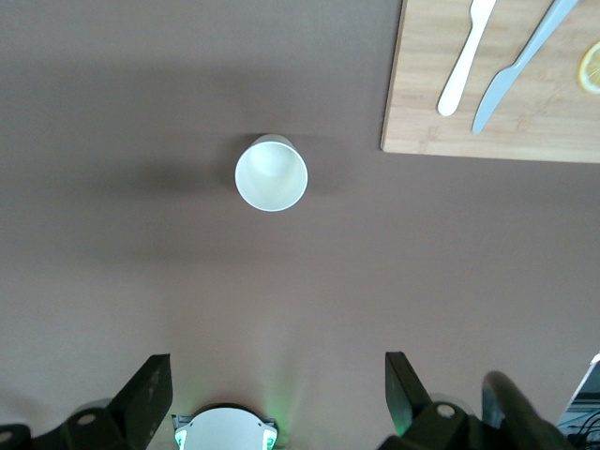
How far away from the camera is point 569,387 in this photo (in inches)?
27.03

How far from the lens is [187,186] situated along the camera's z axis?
1.518ft

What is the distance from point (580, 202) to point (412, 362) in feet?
1.181

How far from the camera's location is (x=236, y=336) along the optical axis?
0.580 m

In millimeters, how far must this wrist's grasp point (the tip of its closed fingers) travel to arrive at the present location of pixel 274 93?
333

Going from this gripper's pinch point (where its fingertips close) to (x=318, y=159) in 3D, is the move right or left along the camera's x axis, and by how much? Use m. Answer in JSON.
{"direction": "right", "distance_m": 0.031}

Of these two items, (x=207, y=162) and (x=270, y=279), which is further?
(x=270, y=279)

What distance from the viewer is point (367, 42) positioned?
399mm

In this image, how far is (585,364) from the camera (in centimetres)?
65.8

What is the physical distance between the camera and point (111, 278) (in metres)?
0.518

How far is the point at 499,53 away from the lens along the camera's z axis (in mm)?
401

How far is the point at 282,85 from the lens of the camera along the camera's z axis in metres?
0.415

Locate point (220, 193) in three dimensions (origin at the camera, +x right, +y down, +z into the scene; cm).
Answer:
(-10.5, -4.3, 47.0)

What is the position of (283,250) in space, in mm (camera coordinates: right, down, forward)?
(-26, 34, 514)

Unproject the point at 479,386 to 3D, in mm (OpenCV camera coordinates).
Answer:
(331, 299, 670)

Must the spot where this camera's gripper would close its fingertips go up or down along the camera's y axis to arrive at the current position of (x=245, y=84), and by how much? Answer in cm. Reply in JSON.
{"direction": "up", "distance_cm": 22.1}

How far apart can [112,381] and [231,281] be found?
0.294 metres

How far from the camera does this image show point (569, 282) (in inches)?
22.44

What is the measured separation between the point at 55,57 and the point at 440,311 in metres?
0.615

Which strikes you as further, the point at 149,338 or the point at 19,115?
the point at 149,338

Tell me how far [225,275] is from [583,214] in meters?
0.522

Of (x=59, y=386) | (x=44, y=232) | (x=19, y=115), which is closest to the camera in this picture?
(x=19, y=115)

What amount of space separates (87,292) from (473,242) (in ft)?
1.863

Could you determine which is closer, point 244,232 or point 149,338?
point 244,232

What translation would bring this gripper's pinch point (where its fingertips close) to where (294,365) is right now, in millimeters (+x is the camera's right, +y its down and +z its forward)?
(-1, 177, 453)

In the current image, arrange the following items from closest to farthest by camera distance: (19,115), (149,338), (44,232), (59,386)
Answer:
(19,115) < (44,232) < (149,338) < (59,386)

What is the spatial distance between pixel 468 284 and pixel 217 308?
1.272 ft
